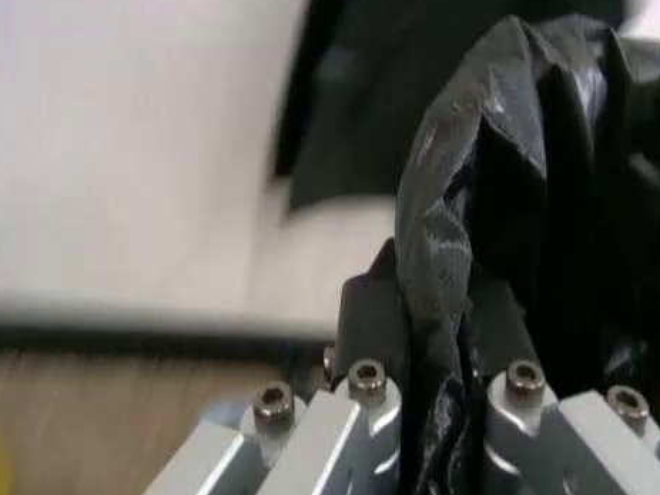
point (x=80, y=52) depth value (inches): 14
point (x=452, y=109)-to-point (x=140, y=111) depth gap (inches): 10
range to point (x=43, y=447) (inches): 17
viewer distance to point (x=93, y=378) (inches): 18
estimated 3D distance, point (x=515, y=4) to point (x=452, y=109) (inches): 14
